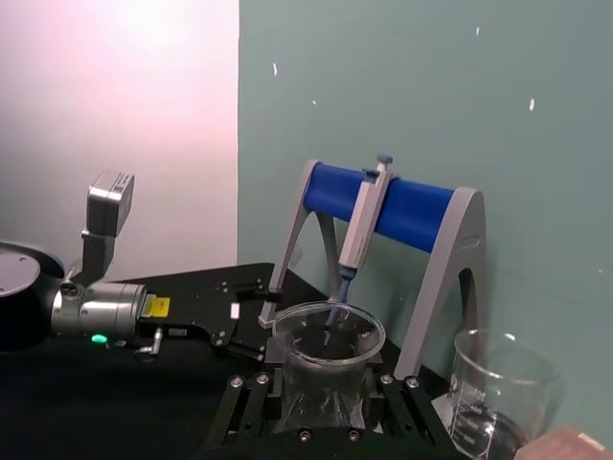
So how far away from us is point <474, 280> in this picture? Roughly is fine. Say it as you would aloud.
Answer:
Thirty-nine centimetres.
How far away does point <176, 217> sit from the point where this was shot? Roughly is fine. Say it as you would aloud.
Answer:
One hundred five centimetres.
i need the depth for point <30, 34>
Roughly is fine. Say it as you would aloud.
Answer:
Eighty-one centimetres.
Does the camera see point <261, 332> at a greater distance than point <261, 249>?
Answer:
Nope.
What's the difference between how far point <39, 166> is and how far point <194, 369> is from the camera? Roughly is fine. Say it as you would aloud.
Answer:
Thirty-nine centimetres.
Find the distance between point <261, 332> and point <176, 217>. Roughly is fine. Say it as you would aloud.
Answer:
Fifty-seven centimetres.
